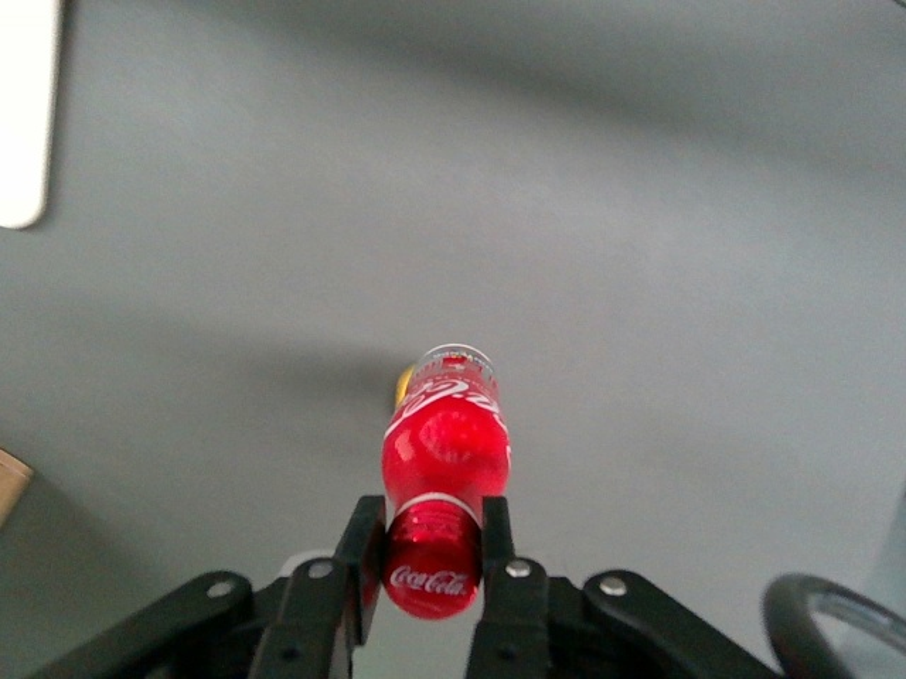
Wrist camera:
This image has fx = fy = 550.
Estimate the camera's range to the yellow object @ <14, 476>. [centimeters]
Seen from the camera, the yellow object @ <14, 476> lies at a depth of 59.5 cm.
